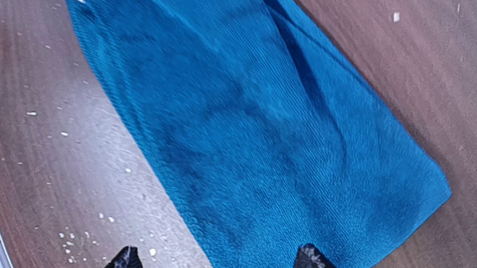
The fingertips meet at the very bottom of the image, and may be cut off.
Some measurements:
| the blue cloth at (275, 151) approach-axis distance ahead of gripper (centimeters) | 7.7 |
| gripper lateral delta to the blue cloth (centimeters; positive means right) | 3.3 |
